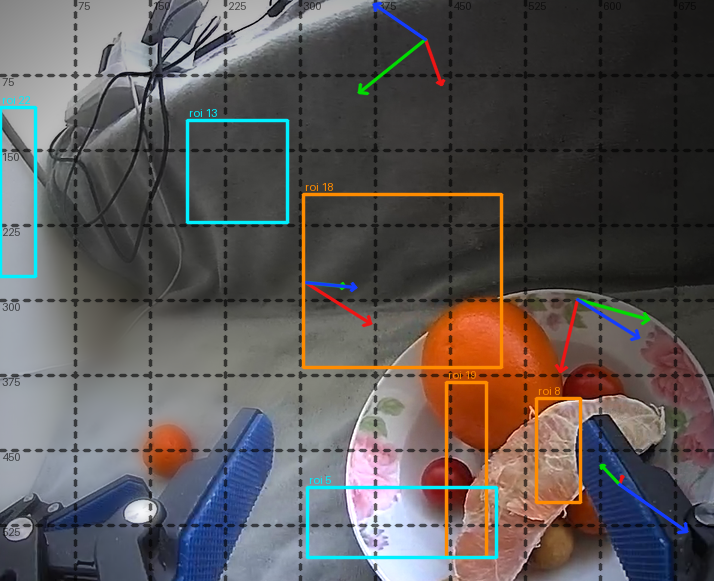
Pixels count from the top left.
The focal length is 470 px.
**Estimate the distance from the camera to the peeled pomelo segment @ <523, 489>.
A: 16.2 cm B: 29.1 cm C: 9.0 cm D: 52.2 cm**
A: 16.2 cm

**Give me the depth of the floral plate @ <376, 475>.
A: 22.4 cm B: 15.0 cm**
A: 22.4 cm

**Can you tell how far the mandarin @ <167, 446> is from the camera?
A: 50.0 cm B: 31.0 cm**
B: 31.0 cm

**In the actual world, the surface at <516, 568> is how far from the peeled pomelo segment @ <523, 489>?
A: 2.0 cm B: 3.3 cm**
B: 3.3 cm

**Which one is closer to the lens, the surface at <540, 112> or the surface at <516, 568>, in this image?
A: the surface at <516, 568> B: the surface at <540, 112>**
A: the surface at <516, 568>

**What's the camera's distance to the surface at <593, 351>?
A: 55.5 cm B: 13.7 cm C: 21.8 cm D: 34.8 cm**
C: 21.8 cm

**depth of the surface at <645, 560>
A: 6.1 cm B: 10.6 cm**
A: 6.1 cm

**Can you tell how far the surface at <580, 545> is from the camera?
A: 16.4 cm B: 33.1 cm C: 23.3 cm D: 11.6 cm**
A: 16.4 cm

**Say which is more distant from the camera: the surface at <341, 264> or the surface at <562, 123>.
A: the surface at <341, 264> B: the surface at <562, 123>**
A: the surface at <341, 264>

